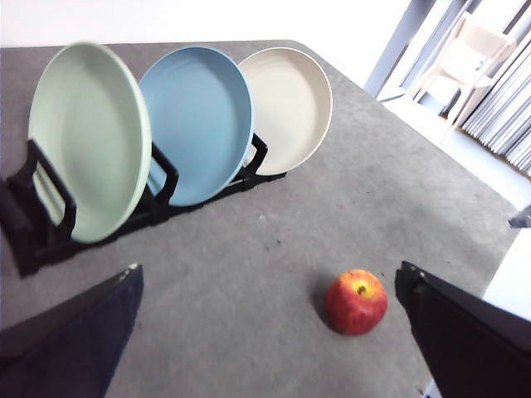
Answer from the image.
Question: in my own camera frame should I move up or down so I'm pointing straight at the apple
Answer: Down.

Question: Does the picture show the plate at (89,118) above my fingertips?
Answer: Yes.

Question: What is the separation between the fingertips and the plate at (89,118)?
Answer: 37.6 cm.

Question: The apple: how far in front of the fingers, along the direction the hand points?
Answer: 24.3 cm.

